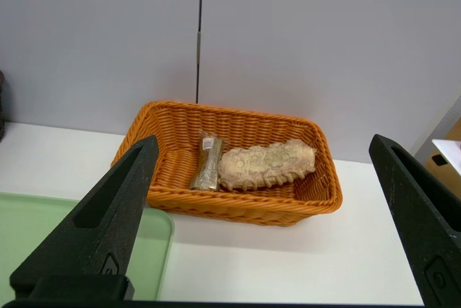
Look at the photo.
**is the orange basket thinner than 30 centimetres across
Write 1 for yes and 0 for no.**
1

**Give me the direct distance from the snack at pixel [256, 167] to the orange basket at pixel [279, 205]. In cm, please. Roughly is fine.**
10 centimetres

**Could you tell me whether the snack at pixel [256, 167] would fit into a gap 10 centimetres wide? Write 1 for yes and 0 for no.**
1

